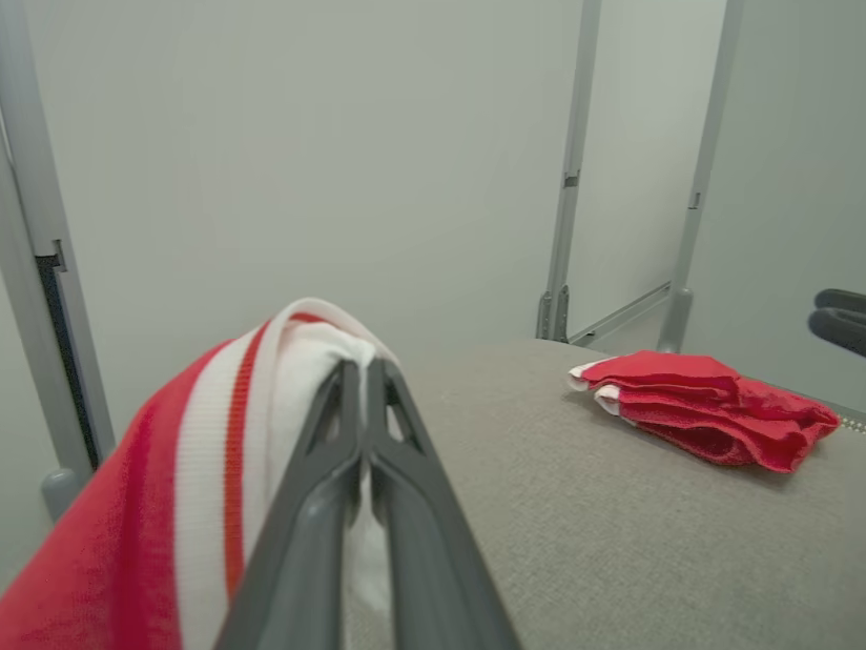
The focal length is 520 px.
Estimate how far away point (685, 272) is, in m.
1.044
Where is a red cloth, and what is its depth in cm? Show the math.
Position in the image: (740, 422)
Edge pixels: (687, 450), (723, 364)
Size in the image = sqrt((723 - 687)**2 + (450 - 364)**2) = 93 px
True size ~ 6.9 cm
Depth = focal length * true size / size in the image = 520 * 6.9 / 93 = 38.6 cm
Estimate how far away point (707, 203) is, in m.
0.978
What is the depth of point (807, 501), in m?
0.349
